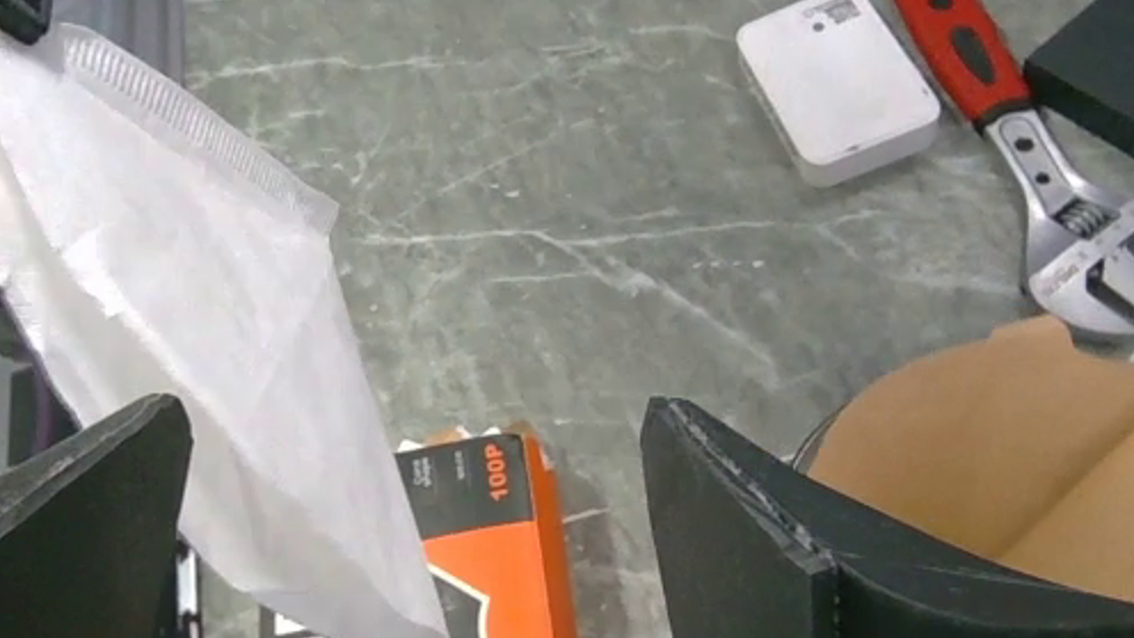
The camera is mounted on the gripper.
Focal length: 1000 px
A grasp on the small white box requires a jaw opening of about 73 mm.
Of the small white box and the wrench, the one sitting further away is the small white box.
